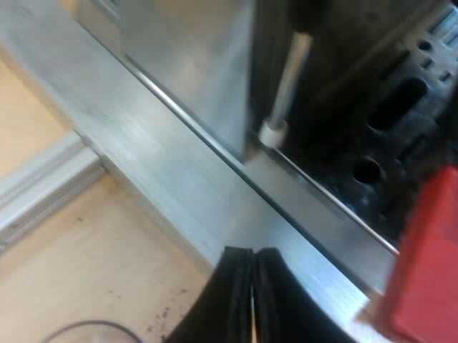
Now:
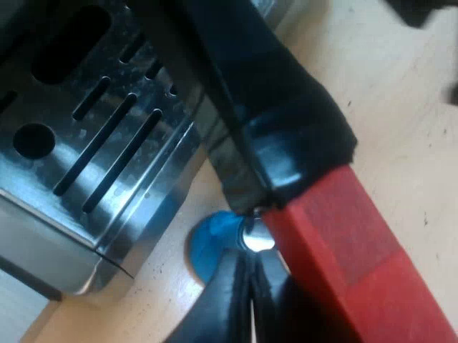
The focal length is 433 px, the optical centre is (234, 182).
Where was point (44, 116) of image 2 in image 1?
[375, 155]
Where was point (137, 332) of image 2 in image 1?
out of view
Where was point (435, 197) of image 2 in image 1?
out of view
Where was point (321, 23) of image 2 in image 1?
out of view
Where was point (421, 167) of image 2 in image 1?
out of view
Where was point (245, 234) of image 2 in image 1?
out of view
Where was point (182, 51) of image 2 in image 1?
out of view
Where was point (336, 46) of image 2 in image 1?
out of view
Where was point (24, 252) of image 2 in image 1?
[355, 255]
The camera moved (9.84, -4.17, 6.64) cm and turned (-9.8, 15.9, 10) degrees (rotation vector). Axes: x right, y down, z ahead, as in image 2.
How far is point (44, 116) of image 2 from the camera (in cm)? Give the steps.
Same point in image 1: (375, 155)
Lens distortion: small
Without the rotation = (375, 155) rotated by (9.8, -15.9, -10) degrees = (240, 69)
Shift in x = 240 - 44 = 196 px
Pixels from centre = 240 - 234 = 6 px
Depth = (focal length · move right - pixels from centre · move ahead) / shift = (433 · 9.84 - 6 · 6.64) / 196 = (4260.72 - 39.84) / 196 = 4220.88 / 196 = 21.5 cm
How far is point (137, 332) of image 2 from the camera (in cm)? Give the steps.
Same point in image 1: out of view, so can't triangulate
Depth ≈ 25.7 cm
